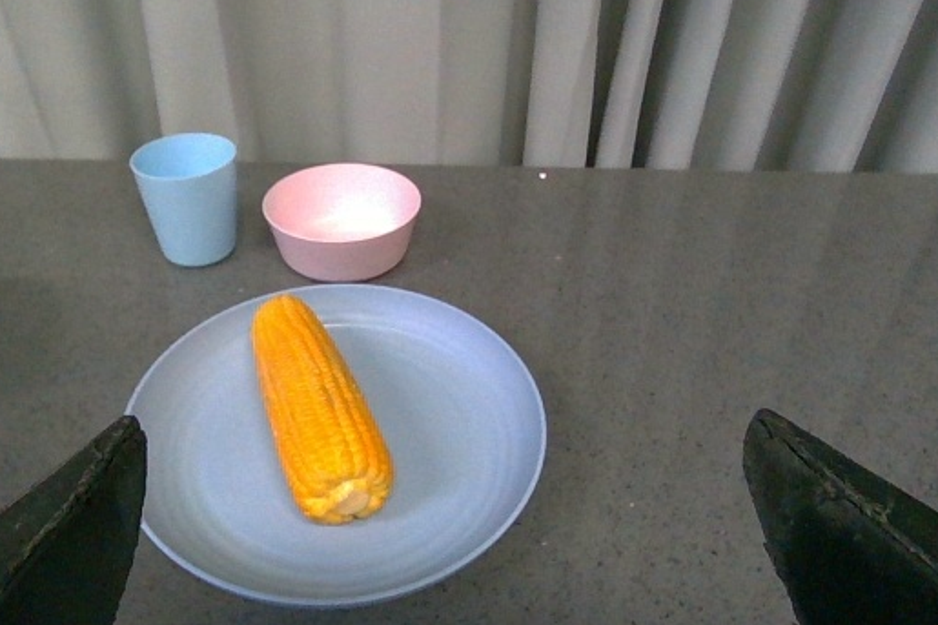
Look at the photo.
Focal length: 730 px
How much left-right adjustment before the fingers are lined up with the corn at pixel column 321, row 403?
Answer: It's 4.0 cm left.
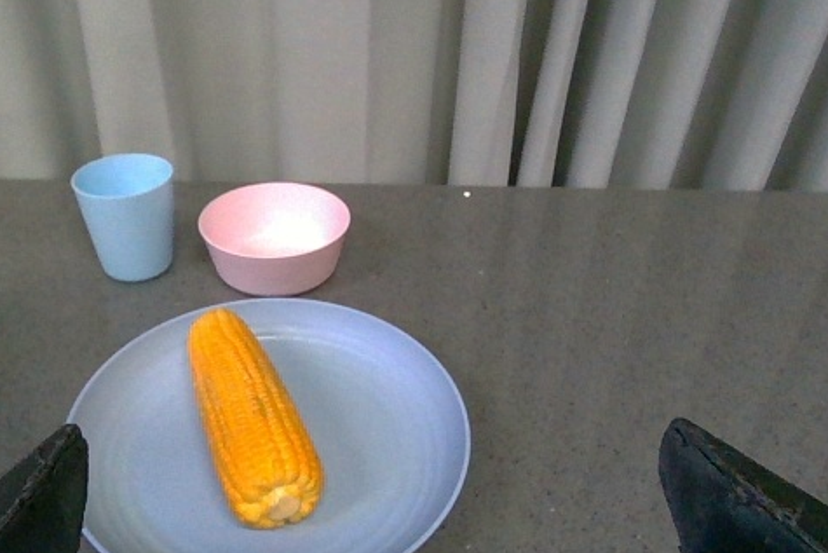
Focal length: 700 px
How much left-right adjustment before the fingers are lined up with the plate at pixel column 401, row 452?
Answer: It's 4.1 cm right.
